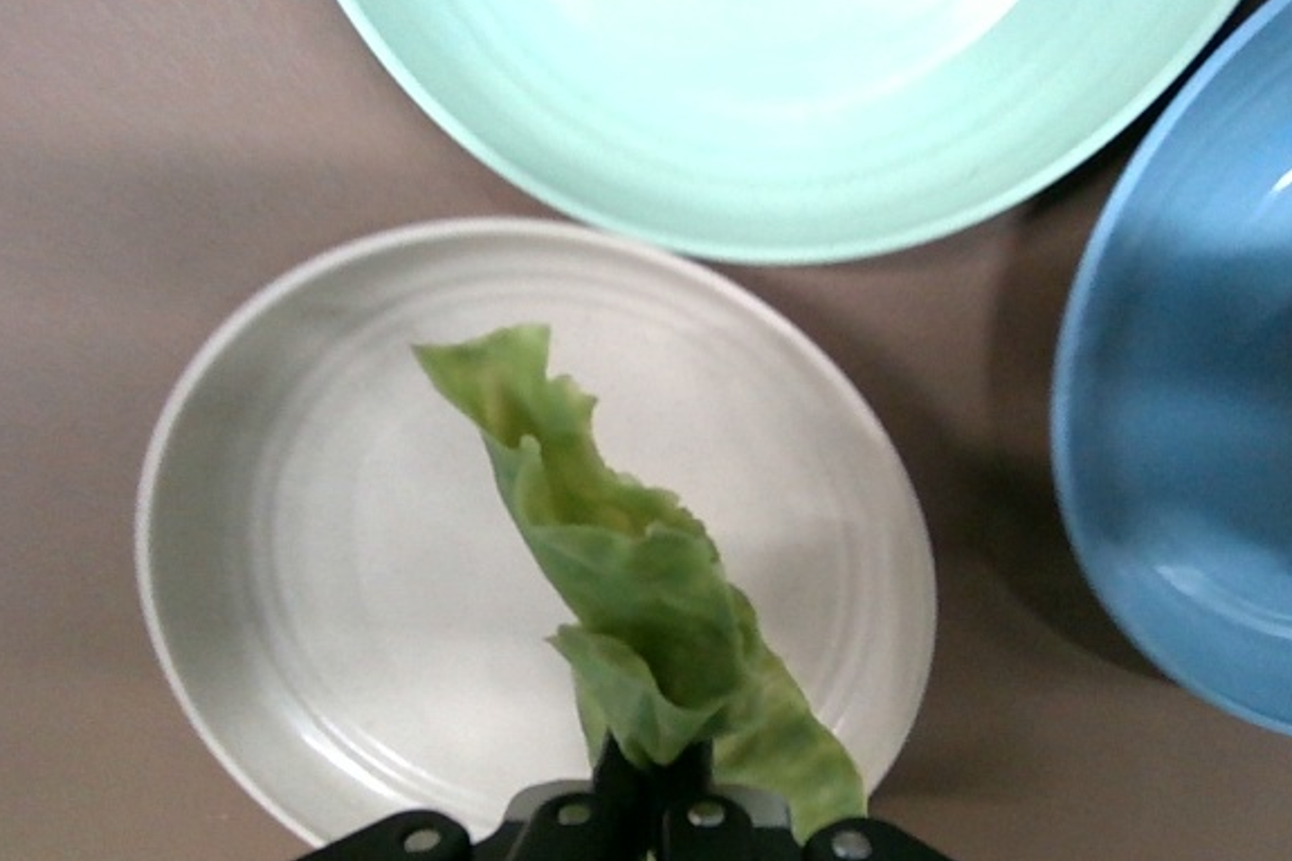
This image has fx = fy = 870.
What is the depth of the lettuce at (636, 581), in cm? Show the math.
Physical size: about 2.7 cm
Edges: (556, 633), (708, 536)
Size in pixels = sqrt((708 - 556)^2 + (633 - 536)^2) = 180 px
Depth = focal length * physical size / size in pixels = 870 * 2.7 / 180 = 13.1 cm
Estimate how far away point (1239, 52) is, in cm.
16.3
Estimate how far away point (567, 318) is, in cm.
20.4
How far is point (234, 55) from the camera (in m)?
0.20
